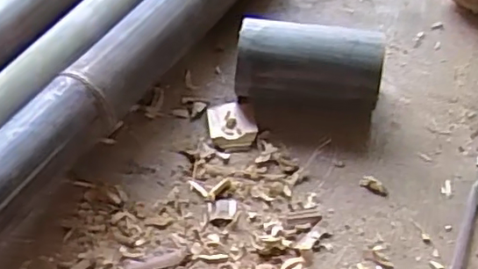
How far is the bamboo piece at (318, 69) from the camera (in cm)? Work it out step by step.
Opposite edges: (236, 57), (382, 73)
Physical span ~ 14.7 cm
Span in pixels = sqrt((382 - 236)**2 + (73 - 57)**2) = 147 px
Focal length ~ 580 px
Distance = focal length * physical span / span in pixels = 580 * 14.7 / 147 = 58.0 cm
